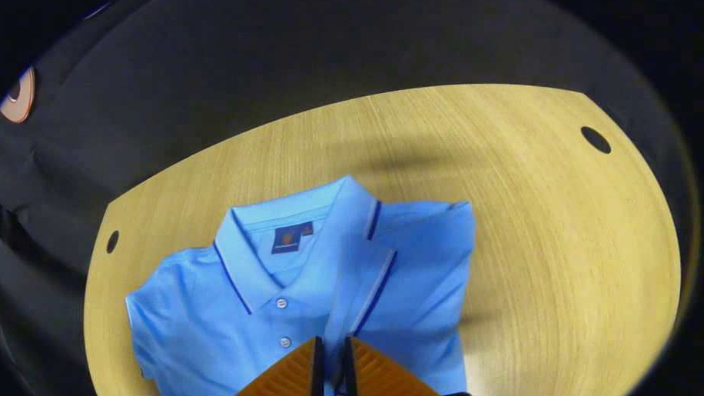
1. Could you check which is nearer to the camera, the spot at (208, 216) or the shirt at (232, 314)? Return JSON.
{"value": "shirt at (232, 314)"}
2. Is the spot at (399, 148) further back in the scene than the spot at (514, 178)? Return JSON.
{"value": true}
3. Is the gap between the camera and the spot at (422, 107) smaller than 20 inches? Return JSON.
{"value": true}
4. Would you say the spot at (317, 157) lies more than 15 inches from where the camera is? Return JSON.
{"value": false}
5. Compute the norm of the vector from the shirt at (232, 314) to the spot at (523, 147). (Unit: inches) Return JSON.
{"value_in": 13.8}
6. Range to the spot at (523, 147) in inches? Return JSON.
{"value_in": 8.5}
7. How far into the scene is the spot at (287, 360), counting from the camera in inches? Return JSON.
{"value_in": 3.9}
